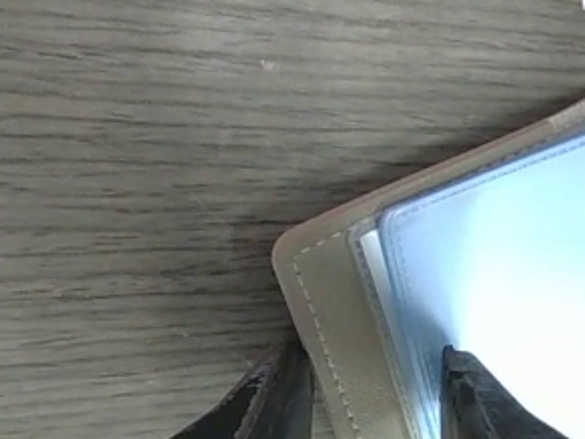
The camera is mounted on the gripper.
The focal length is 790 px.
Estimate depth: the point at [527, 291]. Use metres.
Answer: 0.150 metres
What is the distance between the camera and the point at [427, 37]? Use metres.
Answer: 0.141 metres
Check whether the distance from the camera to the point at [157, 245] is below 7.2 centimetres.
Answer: no
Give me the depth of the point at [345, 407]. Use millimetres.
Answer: 150 millimetres
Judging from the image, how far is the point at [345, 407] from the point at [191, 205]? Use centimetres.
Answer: 4.9 centimetres
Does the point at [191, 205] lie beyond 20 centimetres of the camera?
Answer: no
